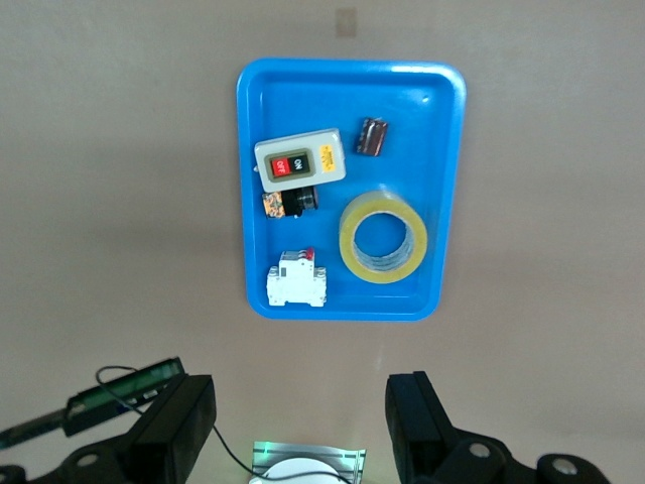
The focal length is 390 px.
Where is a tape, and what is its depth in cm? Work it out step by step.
Position in the image: (386, 269)
Opposite edges: (383, 191), (383, 282)
Size in pixels = 282 − 191 = 91 px
True size ≈ 11.8 cm
Distance = focal length × true size ÷ size in pixels = 390 × 11.8 ÷ 91 = 50.6 cm
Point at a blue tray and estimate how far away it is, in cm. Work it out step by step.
Position in the image: (287, 96)
Opposite edges: (345, 320), (352, 61)
Size in pixels = √((352 − 345)² + (320 − 61)²) = 259 px
True size ≈ 32.9 cm
Distance = focal length × true size ÷ size in pixels = 390 × 32.9 ÷ 259 = 49.5 cm
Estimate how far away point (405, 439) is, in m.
0.114
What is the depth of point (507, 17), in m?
0.443
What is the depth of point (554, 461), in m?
0.092
